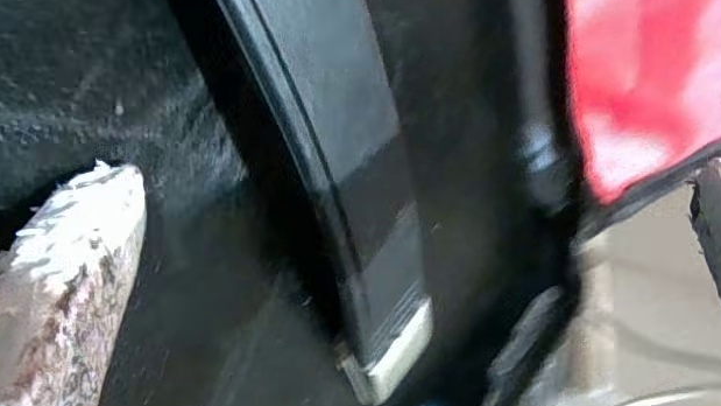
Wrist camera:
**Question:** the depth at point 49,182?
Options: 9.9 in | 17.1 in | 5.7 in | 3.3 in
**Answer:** 5.7 in

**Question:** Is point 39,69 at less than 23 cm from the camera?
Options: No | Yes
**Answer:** Yes

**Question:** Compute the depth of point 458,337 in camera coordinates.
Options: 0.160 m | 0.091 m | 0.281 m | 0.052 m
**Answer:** 0.281 m

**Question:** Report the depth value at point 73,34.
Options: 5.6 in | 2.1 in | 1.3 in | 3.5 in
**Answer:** 5.6 in

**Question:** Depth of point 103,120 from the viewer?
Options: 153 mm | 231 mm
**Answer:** 153 mm

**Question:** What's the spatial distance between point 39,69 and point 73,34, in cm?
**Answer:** 0.9 cm

